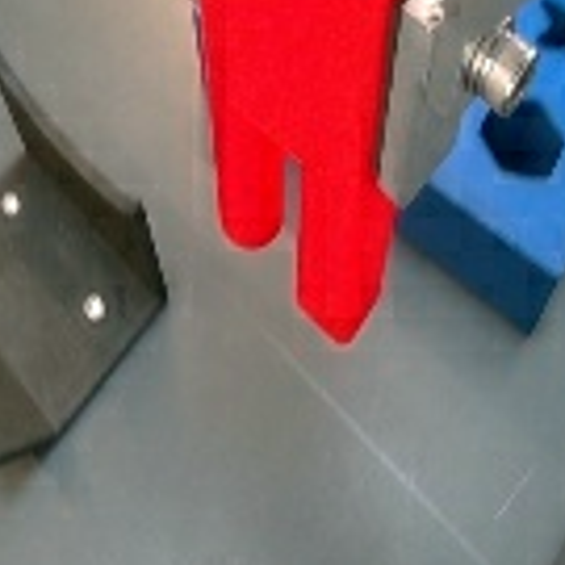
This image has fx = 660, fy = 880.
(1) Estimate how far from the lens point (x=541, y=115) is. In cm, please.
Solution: Point (x=541, y=115) sits about 34.3 cm away.
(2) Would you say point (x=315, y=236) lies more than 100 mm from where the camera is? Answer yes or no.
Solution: Yes
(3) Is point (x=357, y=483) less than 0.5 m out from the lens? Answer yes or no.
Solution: Yes
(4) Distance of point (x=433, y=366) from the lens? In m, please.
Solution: 0.346 m from the camera.
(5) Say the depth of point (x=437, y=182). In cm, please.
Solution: That's 32.6 cm.
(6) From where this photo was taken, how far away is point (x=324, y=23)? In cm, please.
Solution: Around 11.5 cm.
